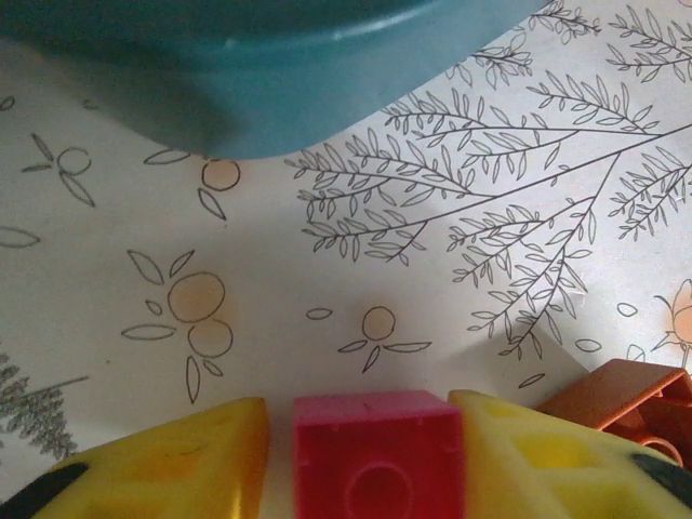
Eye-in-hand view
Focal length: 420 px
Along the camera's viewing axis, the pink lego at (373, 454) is 8 centimeters out.
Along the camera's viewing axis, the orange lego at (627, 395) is 9 centimeters out.
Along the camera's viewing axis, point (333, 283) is 10 centimeters out.
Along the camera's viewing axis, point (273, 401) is 10 centimeters out.
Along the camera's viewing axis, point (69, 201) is 9 centimeters out.
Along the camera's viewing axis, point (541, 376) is 11 centimeters out.
